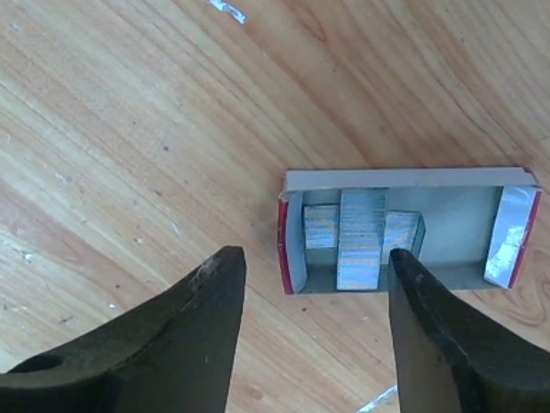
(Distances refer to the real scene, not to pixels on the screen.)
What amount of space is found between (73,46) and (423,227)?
0.325 feet

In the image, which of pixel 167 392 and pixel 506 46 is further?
pixel 506 46

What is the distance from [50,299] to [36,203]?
3.9 cm

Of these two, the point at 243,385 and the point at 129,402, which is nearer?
the point at 129,402

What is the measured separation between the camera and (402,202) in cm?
14.9

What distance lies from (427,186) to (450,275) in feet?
0.113

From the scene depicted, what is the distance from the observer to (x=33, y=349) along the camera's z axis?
7.91 inches

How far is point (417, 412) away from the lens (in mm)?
97

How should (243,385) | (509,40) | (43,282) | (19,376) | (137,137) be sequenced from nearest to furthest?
(19,376), (509,40), (137,137), (43,282), (243,385)

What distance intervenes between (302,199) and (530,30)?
7.1 cm

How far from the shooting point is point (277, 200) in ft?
0.511

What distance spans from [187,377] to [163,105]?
7.0cm

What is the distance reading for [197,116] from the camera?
141 millimetres

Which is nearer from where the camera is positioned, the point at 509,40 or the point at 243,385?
the point at 509,40

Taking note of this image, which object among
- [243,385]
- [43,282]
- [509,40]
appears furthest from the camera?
[243,385]

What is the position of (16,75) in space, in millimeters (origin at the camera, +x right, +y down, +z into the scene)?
(-60, -31, 137)

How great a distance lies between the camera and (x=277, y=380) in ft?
0.681

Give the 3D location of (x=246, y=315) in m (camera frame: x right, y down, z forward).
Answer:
(-0.009, 0.035, 0.186)

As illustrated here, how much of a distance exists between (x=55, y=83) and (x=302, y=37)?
60 millimetres

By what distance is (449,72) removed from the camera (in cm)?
12.9

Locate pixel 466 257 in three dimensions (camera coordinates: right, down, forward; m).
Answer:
(0.057, 0.015, 0.160)

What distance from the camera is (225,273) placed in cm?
12.6

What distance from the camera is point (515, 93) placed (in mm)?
131
